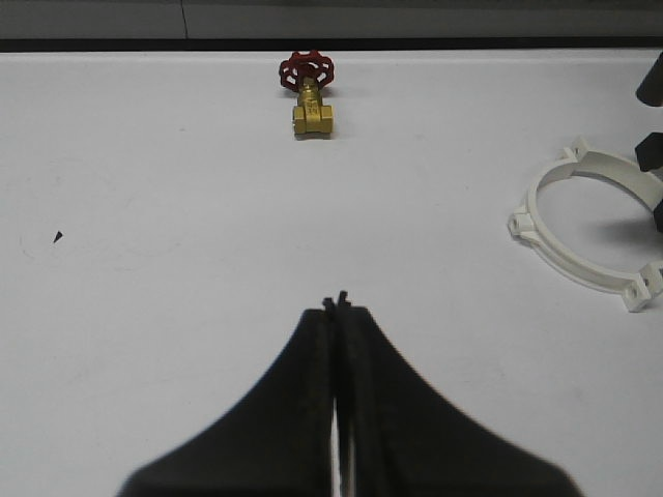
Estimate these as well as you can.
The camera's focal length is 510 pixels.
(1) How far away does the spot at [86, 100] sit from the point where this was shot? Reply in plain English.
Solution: The depth is 18.4 inches.
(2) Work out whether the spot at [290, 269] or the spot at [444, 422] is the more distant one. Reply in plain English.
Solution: The spot at [290, 269] is more distant.
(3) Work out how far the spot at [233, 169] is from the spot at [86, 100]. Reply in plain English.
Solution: Straight line: 6.3 inches.
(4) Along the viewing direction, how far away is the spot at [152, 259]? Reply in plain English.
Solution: Its depth is about 14.6 inches.
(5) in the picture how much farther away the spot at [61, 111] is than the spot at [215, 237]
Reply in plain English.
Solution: The spot at [61, 111] is 2.8 inches farther back.
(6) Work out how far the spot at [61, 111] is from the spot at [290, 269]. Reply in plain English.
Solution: Just about 10.4 inches.
